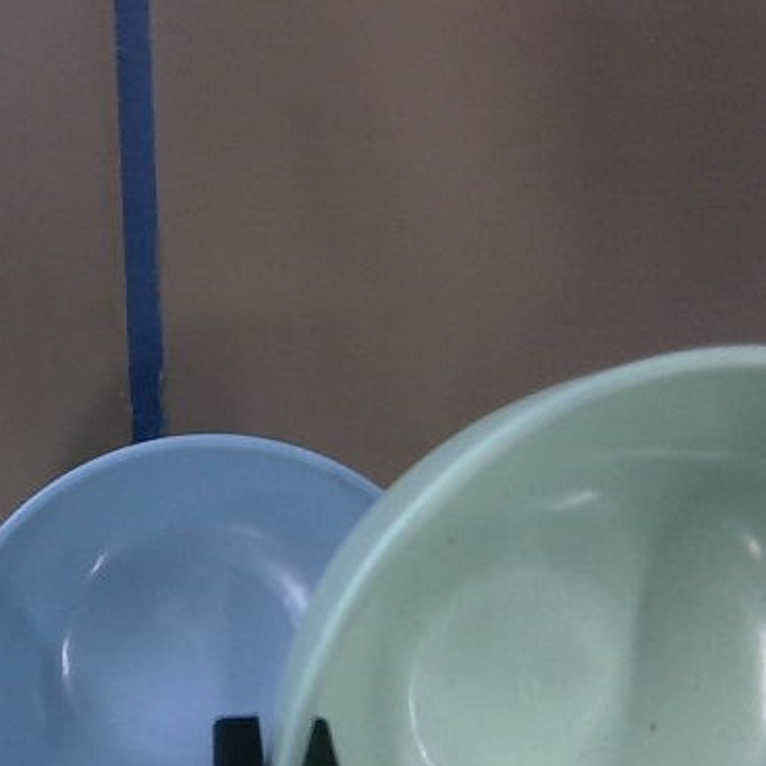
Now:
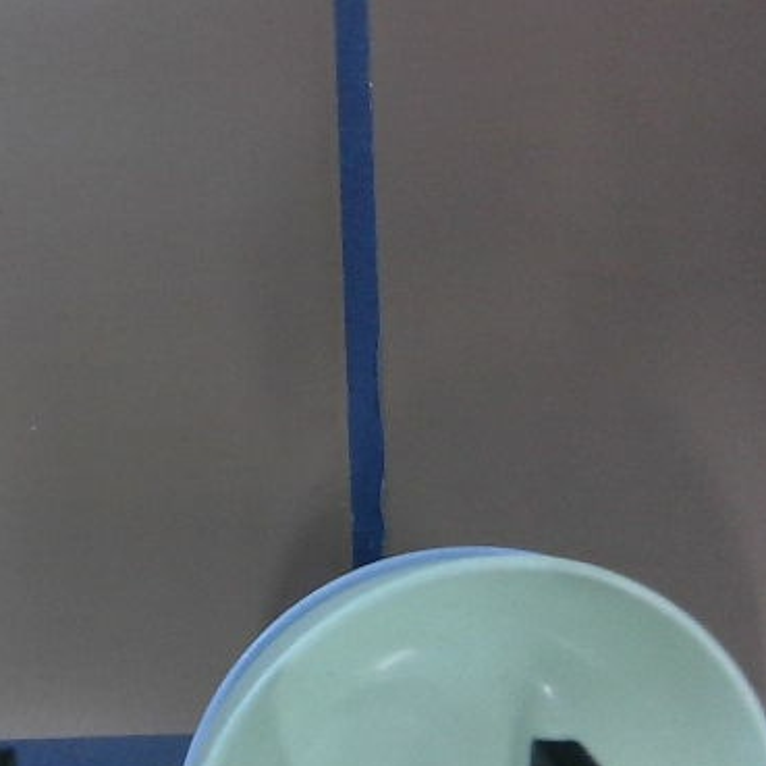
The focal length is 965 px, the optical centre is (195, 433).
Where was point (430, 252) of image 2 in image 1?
[208, 144]
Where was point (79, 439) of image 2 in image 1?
out of view
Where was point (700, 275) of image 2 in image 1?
[467, 171]
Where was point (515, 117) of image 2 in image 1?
[294, 7]
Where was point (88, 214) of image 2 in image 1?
out of view
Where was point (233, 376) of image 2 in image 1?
[13, 268]
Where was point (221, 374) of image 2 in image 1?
[0, 266]
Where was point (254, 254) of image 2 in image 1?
[32, 143]
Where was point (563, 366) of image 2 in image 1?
[334, 260]
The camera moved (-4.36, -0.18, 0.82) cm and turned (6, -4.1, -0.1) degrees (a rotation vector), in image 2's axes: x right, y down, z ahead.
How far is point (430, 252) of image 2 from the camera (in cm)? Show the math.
Same point in image 1: (208, 144)
Lens distortion: small
With the camera's turn undone = (208, 144) rotated by (-6, 4.1, 0.1) degrees = (277, 250)
Disparity in x = 277 - 430 = -153 px
Pixels from centre = 277 - 195 = 82 px
Depth = (focal length × move right - pixels from centre × move ahead) / disparity = (965 × (-4.36) - 82 × 0.82) / (-153) = (-4207.4 - 67.24) / (-153) = -4274.64 / (-153) = 27.9 cm
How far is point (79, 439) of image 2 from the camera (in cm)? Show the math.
Same point in image 1: out of view, so can't triangulate
Depth by eye ≈ 28.1 cm
